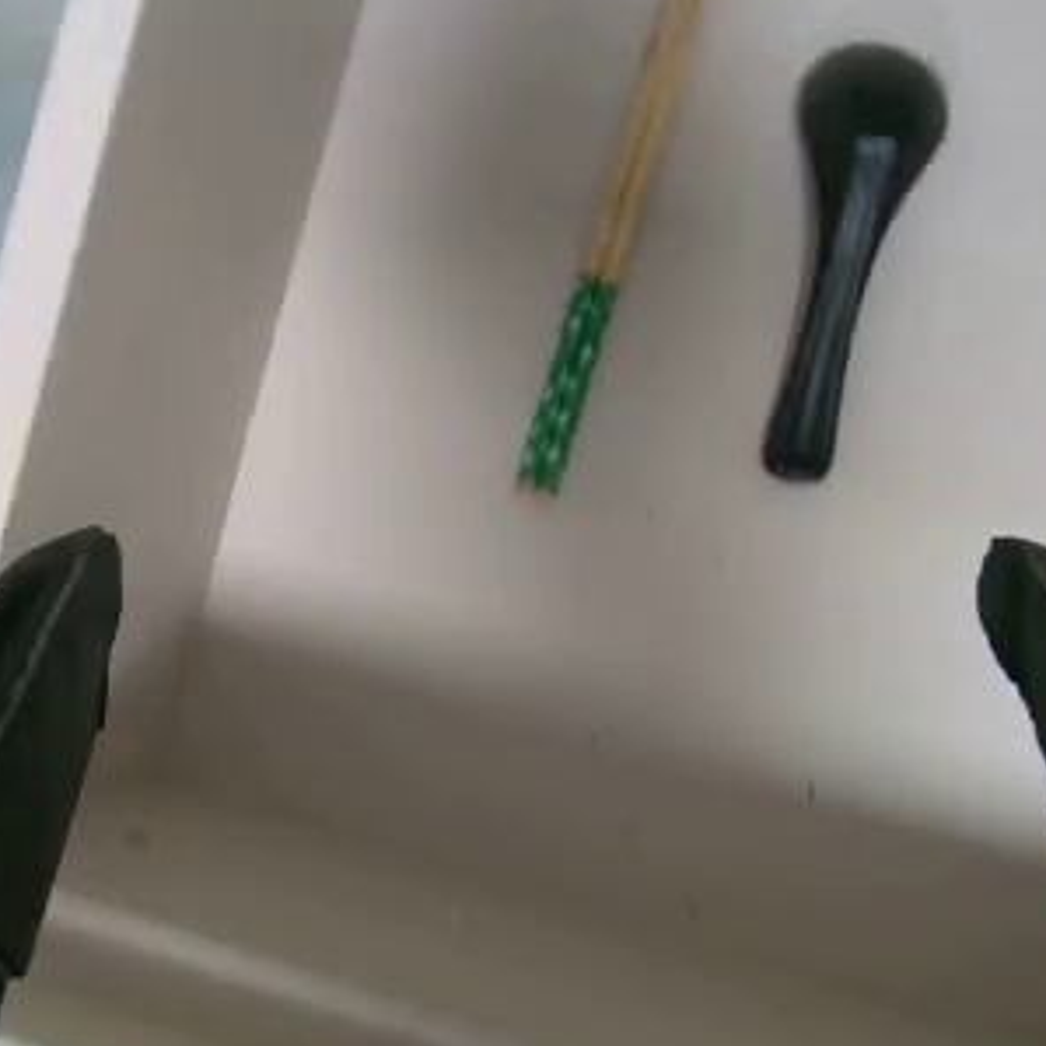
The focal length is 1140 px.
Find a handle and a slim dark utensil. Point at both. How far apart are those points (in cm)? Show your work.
Handle: at (809, 404), depth ~ 38.1 cm
Slim dark utensil: at (872, 96), depth ~ 37.2 cm
Offset across the image ~ 10.2 cm
Depth offset = 38.1 - 37.2 = 0.9 cm
Total distance = sqrt(offset across the image**2 + depth offset**2) = sqrt(10.2**2 + 0.9**2) = 10.2 cm
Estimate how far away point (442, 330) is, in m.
0.41
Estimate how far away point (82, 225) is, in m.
0.27
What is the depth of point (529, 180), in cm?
40.3
